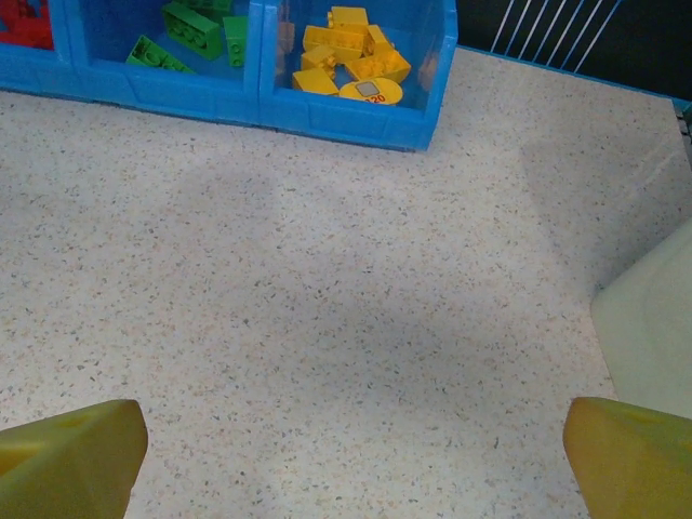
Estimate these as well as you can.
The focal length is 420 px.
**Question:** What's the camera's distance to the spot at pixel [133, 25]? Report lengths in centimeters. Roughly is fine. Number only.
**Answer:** 40

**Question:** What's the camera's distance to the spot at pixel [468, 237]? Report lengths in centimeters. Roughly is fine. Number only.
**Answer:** 37

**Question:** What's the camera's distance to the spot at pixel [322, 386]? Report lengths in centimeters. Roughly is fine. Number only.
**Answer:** 29

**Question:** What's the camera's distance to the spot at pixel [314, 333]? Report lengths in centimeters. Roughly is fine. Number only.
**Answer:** 31

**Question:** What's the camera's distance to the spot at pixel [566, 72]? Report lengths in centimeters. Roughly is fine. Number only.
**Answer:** 54

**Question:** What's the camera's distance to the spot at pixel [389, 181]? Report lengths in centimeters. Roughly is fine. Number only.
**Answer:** 39

